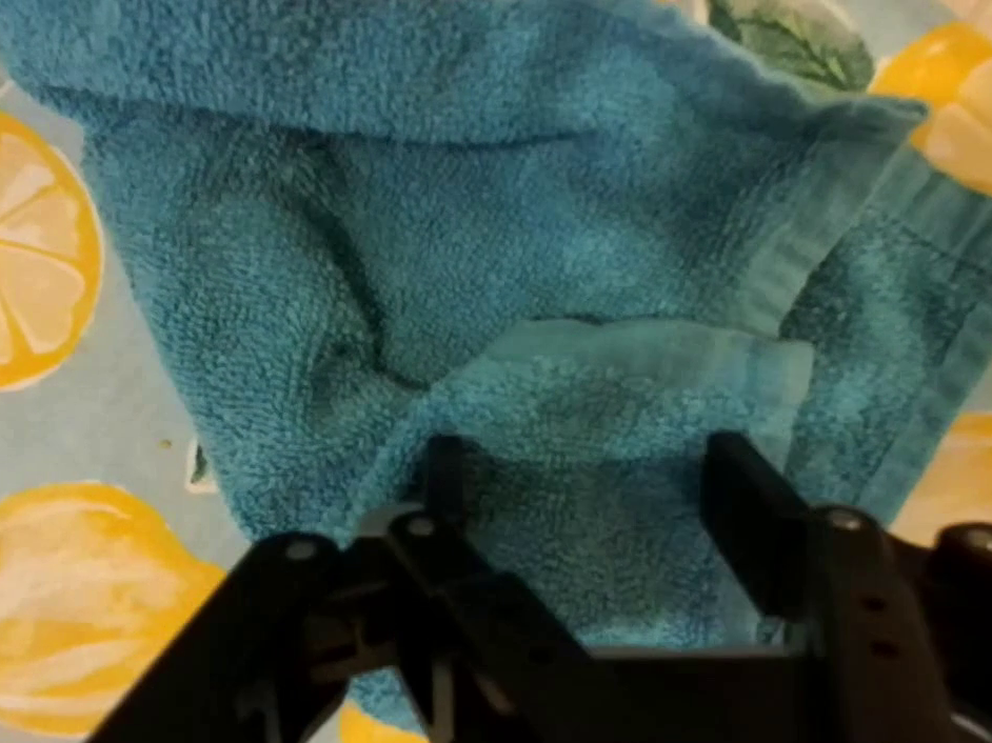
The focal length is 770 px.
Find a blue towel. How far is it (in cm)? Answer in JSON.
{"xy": [509, 232], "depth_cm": 17.9}
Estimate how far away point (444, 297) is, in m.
0.181
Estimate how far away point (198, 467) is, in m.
0.199
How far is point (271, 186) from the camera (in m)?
0.177
